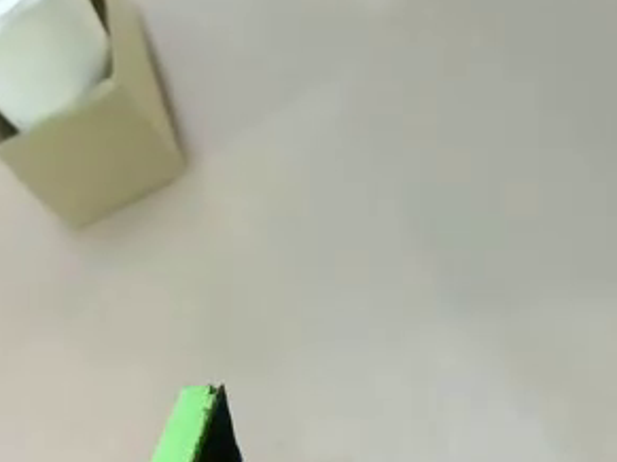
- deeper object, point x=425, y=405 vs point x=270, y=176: Point x=270, y=176.
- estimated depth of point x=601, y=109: 0.411 m.
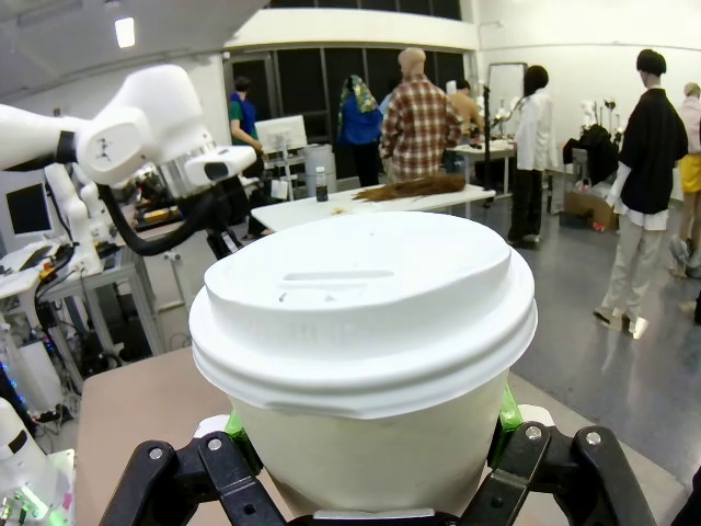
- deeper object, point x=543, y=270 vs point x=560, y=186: Point x=560, y=186.
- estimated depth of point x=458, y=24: 6.501 m.
